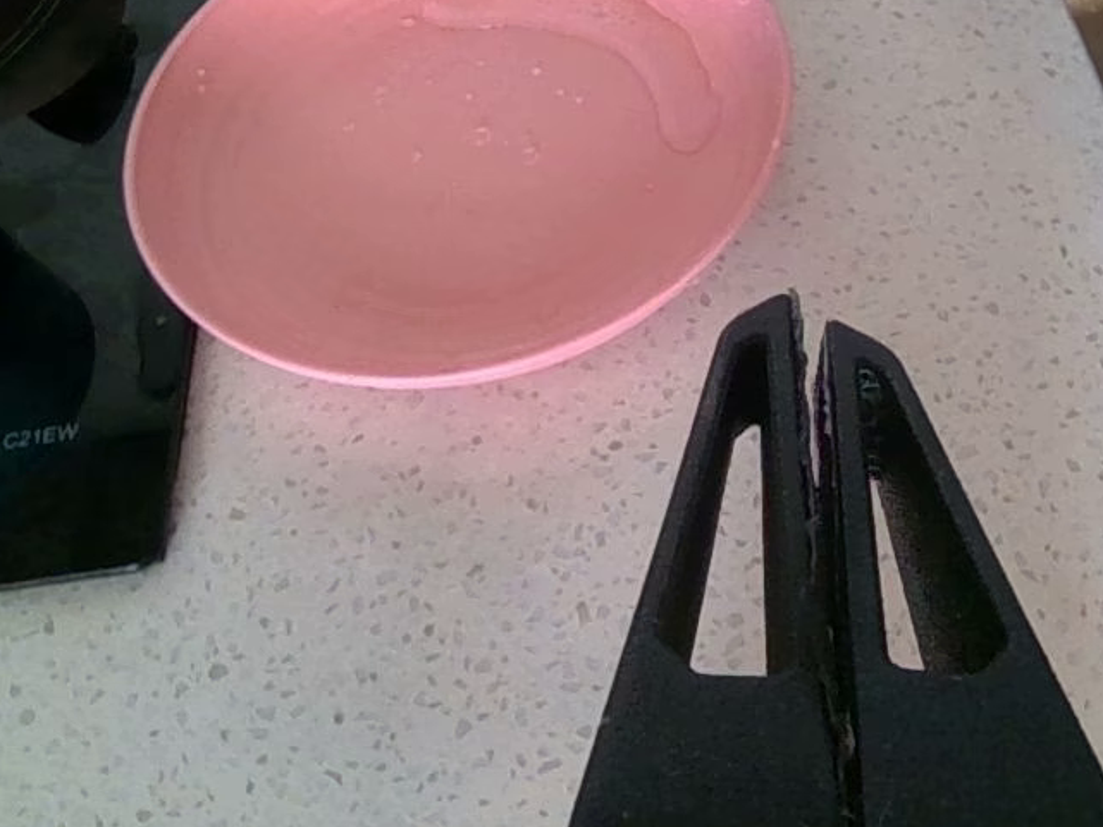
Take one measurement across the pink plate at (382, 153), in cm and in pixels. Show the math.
Real size ~ 19.8 cm
Edge pixels: (131, 216), (787, 52)
Size in pixels = sqrt((787 - 131)**2 + (216 - 52)**2) = 676 px
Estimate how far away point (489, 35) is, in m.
0.39
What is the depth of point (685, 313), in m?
0.32
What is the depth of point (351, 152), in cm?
36.6
